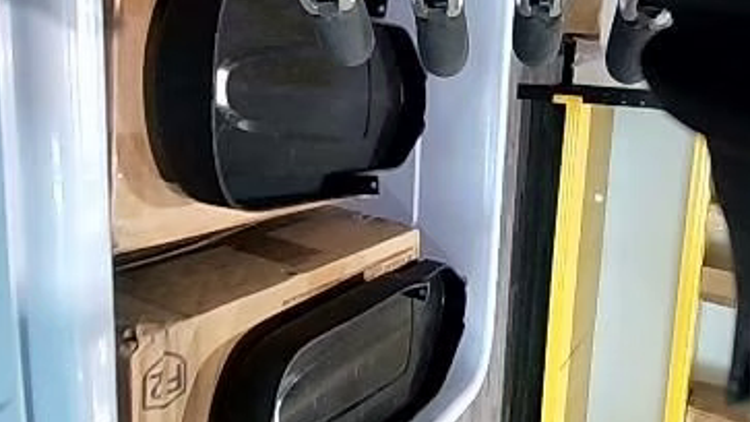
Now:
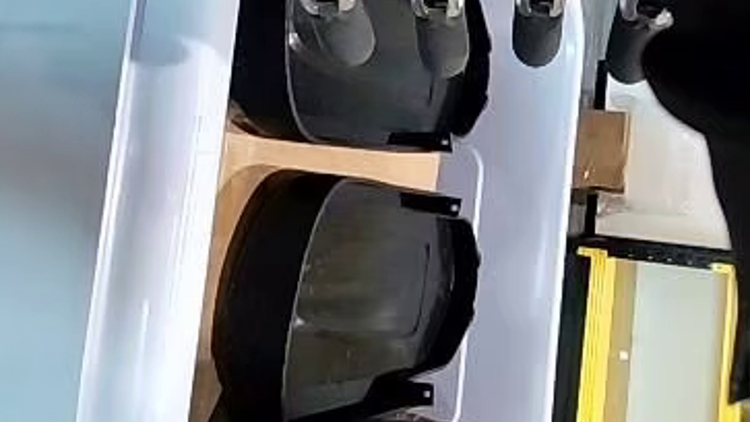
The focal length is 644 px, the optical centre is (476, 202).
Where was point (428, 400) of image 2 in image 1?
[374, 190]
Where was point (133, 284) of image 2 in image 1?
[37, 31]
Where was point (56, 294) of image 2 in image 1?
out of view
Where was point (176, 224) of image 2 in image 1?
out of view
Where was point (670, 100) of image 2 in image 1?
on the gripper
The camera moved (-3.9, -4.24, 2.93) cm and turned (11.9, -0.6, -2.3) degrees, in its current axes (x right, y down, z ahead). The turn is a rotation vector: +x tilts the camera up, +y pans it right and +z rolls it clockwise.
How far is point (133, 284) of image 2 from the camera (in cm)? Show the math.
Match in image 1: (37, 31)
Lens distortion: small
Corrected for the turn = (37, 31) rotated by (-11.9, 0.6, 2.3) degrees = (66, 153)
Parallax in y = 153 - 284 = -131 px
Pixels from centre = 153 - 202 = -49 px
Depth = (focal length × move down - pixels from centre × move ahead) / parallax = (644 × (-4.24) - (-49) × 2.93) / (-131) = (-2730.56 - (-143.57)) / (-131) = -2586.99 / (-131) = 19.7 cm
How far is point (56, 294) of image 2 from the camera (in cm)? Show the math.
Match in image 1: out of view, so can't triangulate
Depth ≈ 21.9 cm
